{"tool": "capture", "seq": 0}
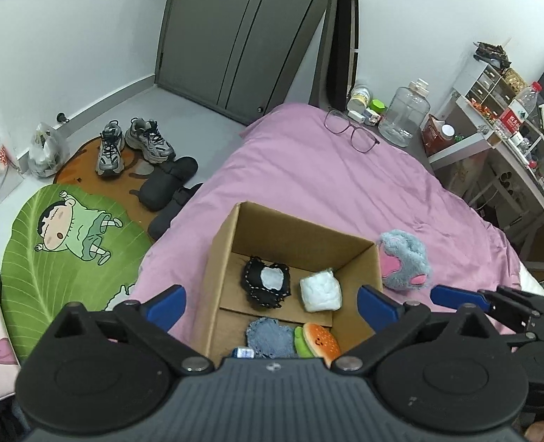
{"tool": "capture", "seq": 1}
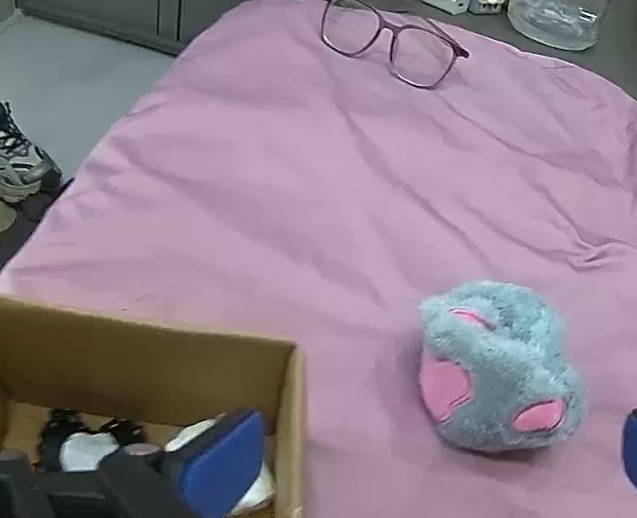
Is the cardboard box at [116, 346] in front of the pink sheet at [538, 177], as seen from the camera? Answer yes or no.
Yes

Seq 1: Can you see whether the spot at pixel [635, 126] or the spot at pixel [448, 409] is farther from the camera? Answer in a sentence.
Between the spot at pixel [635, 126] and the spot at pixel [448, 409], the object deeper in the scene is the spot at pixel [635, 126].

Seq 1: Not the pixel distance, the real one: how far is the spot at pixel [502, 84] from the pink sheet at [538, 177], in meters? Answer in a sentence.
The pink sheet at [538, 177] lies at a distance from the spot at pixel [502, 84] of about 0.118m.

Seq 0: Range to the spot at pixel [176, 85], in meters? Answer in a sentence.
From the lens, the spot at pixel [176, 85] is about 1.274m away.

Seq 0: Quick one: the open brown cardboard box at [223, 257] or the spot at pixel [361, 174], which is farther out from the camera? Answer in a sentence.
Looking at the spot at pixel [361, 174] and the open brown cardboard box at [223, 257], the one further back is the spot at pixel [361, 174].

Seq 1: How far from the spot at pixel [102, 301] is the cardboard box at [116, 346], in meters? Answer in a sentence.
From the cardboard box at [116, 346] to the spot at pixel [102, 301] it is 0.109m.

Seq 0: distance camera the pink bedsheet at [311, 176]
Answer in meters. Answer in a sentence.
The camera sees the pink bedsheet at [311, 176] at a depth of 0.442m.

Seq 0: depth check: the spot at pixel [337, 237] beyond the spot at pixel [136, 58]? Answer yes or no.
No

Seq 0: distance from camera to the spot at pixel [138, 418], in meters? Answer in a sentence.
From the lens, the spot at pixel [138, 418] is about 0.037m away.

